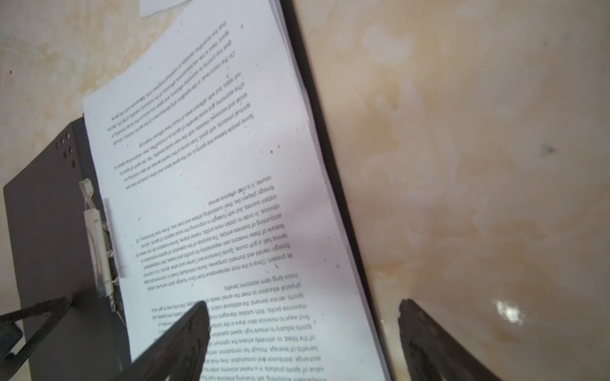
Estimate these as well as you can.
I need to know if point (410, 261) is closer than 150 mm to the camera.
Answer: Yes
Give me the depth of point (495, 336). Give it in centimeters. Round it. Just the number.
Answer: 9
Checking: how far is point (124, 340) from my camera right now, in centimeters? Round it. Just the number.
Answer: 20
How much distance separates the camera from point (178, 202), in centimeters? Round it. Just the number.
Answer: 16
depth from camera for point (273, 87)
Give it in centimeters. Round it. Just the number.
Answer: 13
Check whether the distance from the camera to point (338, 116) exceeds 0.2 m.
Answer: No
